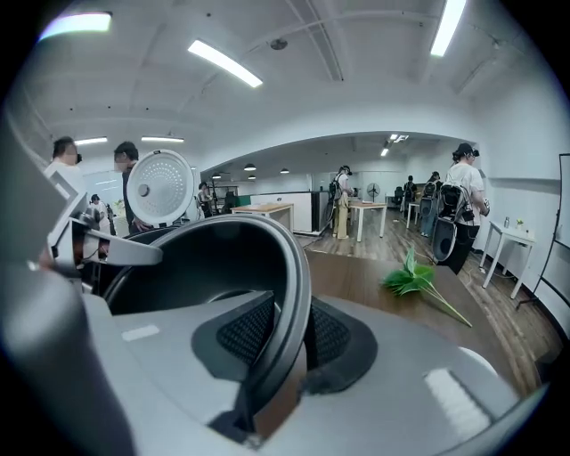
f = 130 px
- What is the depth value of point <253, 105>, in m?
- 2.68 meters.
- Point <329, 245> is how far from the camera, in m?
- 2.43 meters.
- What's the range from the camera to point <392, 184>, in m?
- 4.36 meters.
